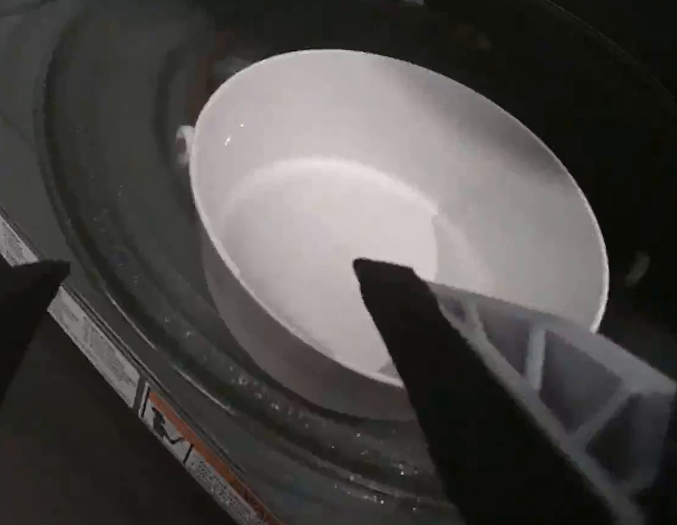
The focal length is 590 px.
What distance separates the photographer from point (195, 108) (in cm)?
23.4

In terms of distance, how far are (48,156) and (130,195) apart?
3.4cm

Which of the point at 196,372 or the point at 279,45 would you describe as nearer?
the point at 196,372

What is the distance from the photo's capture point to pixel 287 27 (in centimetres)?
28.5

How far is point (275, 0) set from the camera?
299mm

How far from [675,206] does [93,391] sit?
263 millimetres

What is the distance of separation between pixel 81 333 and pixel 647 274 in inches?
8.63

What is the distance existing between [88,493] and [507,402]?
0.159 m

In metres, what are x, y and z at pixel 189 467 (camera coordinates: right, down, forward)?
(-0.046, 0.067, 0.195)

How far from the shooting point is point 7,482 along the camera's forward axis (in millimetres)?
186

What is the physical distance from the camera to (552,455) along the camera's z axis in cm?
7.9

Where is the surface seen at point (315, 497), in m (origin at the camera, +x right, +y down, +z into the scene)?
(-0.005, 0.065, 0.175)

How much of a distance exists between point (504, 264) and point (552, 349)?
0.114m

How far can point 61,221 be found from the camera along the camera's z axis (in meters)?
0.188

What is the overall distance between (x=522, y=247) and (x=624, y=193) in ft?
0.353

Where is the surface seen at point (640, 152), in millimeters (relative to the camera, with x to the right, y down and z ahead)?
(151, -51, 302)

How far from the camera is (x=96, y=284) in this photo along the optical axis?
0.180m

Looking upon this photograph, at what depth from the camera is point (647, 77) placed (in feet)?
1.121

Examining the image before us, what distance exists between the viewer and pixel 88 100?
0.213 m
